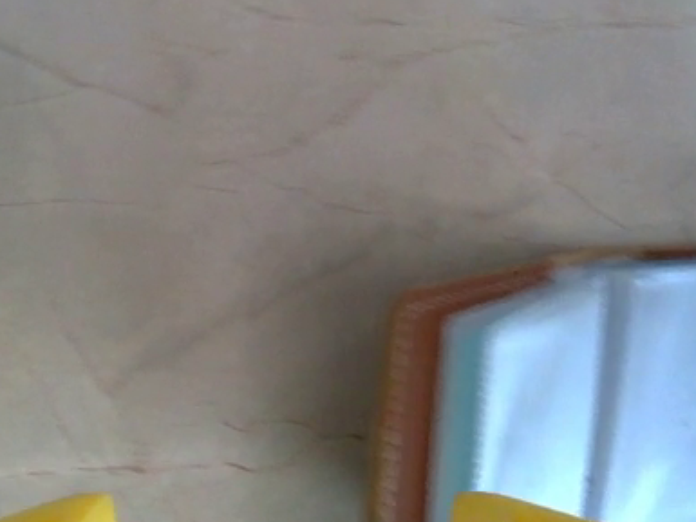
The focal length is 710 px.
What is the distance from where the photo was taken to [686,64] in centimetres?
18.9

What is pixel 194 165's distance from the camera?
0.416ft

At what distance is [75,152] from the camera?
0.115 m

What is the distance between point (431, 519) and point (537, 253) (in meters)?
0.070

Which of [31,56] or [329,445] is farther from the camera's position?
[329,445]

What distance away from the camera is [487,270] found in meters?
0.168

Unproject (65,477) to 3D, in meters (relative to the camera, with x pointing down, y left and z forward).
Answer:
(0.040, 0.052, 0.126)

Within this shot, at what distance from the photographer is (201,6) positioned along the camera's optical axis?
0.400 ft

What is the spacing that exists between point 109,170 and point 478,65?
0.082 metres

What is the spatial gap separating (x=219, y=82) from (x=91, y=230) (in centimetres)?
3.5

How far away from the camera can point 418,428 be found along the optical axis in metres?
0.135

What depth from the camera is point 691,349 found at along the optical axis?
19.2 cm

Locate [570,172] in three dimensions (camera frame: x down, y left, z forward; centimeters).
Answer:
(-2.1, -5.3, 17.6)

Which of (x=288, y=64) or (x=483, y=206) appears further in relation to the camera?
(x=483, y=206)

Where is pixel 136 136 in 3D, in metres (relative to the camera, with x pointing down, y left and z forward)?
(-0.022, 0.037, 0.120)

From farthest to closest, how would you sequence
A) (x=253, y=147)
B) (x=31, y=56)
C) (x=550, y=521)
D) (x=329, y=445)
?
1. (x=329, y=445)
2. (x=253, y=147)
3. (x=31, y=56)
4. (x=550, y=521)

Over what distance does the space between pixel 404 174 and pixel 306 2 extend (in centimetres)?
4.0

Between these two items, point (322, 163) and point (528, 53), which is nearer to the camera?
point (322, 163)

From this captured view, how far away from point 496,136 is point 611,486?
0.093 meters

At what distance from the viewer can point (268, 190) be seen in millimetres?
135

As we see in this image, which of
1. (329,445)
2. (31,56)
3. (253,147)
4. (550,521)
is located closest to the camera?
(550,521)

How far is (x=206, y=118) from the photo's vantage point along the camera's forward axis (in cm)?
12.6

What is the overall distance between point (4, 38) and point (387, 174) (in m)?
0.077
